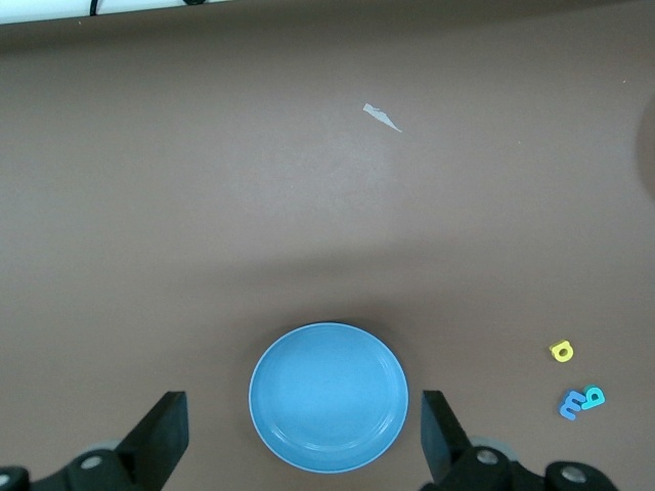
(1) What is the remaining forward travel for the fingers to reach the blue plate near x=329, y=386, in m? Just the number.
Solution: 0.338
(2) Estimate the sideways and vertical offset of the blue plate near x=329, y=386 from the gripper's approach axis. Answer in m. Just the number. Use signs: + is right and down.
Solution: 0.008, 0.145
